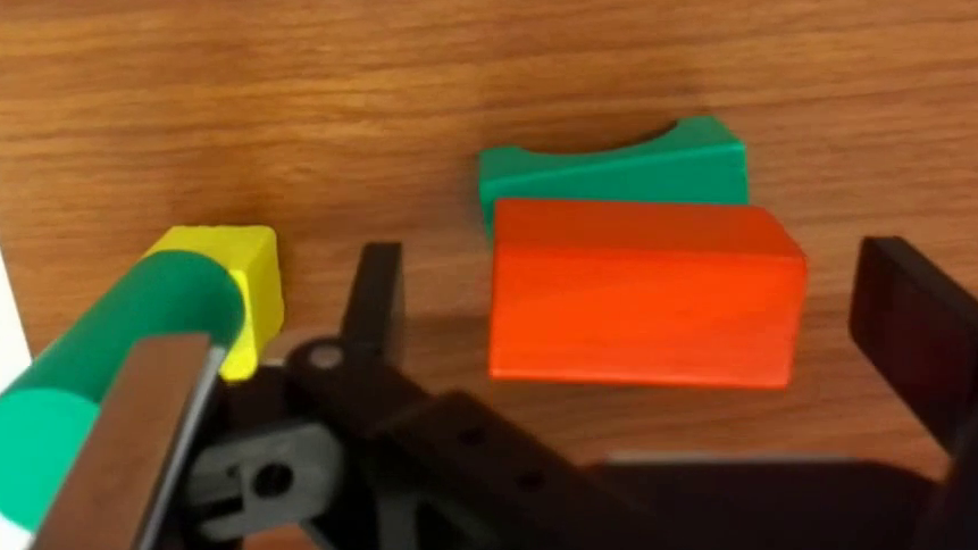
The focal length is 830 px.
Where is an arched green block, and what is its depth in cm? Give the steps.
Position in the image: (617, 175)
Opposite edges: (479, 193), (745, 156)
Span in pixels = sqrt((745 - 479)^2 + (193 - 156)^2) = 269 px
True span: about 6.0 cm
Distance = focal length * true span / span in pixels = 830 * 6.0 / 269 = 18.5 cm
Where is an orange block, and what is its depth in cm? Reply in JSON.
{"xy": [642, 322], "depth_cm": 16.1}
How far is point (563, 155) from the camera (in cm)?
19.4
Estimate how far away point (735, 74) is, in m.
0.20
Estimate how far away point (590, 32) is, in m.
0.20
